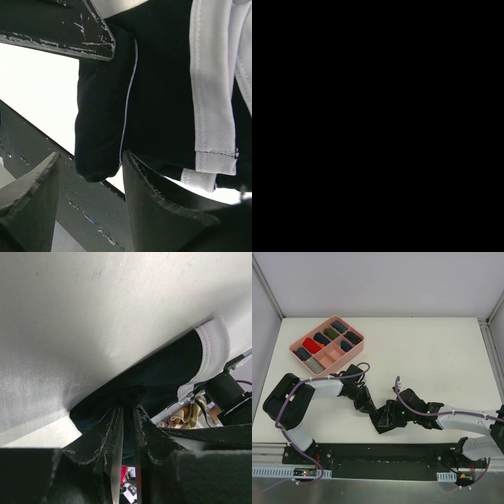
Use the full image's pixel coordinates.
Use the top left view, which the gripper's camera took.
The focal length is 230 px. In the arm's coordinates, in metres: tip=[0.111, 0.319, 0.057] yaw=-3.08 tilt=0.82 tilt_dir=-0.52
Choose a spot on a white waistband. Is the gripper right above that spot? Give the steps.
White waistband: pixel (212, 95)
Spot straight below the gripper: (91, 155)
Offset right in the image ≈ 0.055 m
Offset up in the image ≈ 0.044 m
Image right, in the arm's axes = (cos(yaw), sin(yaw)) = (cos(-3.08), sin(-3.08)) = (-0.998, -0.062)
Image up, in the arm's axes = (-sin(yaw), cos(yaw)) = (0.062, -0.998)
Move = offset right * image right + offset up * image up = 0.055 * (-0.998, -0.062) + 0.044 * (0.062, -0.998) = (-0.052, -0.047) m
Goal = tip + move = (0.111, 0.319) + (-0.052, -0.047) = (0.059, 0.272) m
Length of the move = sqrt((-0.052)^2 + (-0.047)^2) = 0.070 m
Lined up (within 0.02 m)? 0.070 >= 0.02, so no
